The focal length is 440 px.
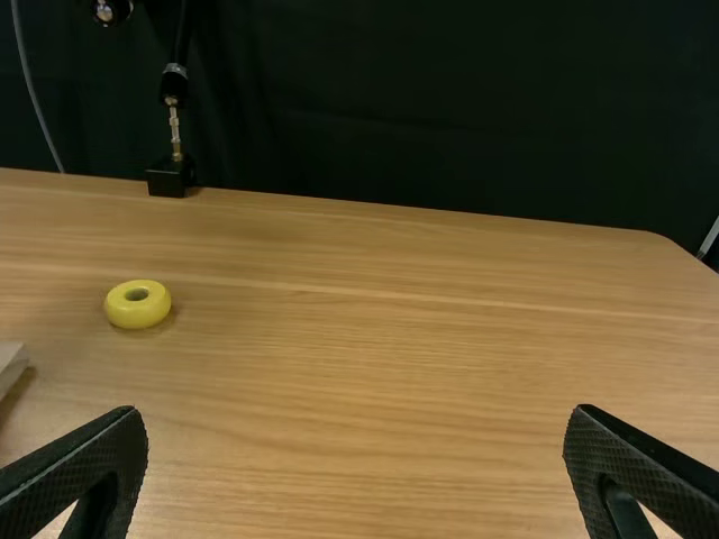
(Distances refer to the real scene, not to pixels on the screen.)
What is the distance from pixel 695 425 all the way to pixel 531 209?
472mm

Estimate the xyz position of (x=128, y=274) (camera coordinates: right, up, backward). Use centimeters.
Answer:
(-21.0, -0.3, -40.8)

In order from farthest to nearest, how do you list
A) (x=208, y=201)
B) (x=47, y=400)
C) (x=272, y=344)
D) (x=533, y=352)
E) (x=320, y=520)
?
(x=208, y=201) → (x=533, y=352) → (x=272, y=344) → (x=47, y=400) → (x=320, y=520)

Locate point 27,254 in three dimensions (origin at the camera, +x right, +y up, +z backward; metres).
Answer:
(-0.317, 0.017, -0.421)

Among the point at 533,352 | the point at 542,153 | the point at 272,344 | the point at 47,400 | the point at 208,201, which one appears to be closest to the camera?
the point at 47,400

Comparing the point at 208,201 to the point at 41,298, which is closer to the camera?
the point at 41,298

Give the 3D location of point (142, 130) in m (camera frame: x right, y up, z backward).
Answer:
(-0.328, 0.220, -0.675)

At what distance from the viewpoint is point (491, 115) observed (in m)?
0.66

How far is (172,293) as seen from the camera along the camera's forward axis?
15.36 inches

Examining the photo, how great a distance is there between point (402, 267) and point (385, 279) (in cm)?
3.2

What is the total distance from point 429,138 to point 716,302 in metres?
0.42

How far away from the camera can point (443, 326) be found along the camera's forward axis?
0.39 metres

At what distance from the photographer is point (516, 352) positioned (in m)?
0.37

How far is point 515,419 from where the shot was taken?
0.30 m

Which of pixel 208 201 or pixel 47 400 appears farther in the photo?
pixel 208 201

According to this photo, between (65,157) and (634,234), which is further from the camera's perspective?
(65,157)

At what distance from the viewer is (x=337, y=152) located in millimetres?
693

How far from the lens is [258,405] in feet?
0.96

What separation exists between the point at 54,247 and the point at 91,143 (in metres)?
0.33

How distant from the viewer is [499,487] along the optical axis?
10.11 inches

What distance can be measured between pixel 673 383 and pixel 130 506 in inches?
16.11

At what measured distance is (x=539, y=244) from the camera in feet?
1.83

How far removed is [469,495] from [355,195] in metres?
0.55
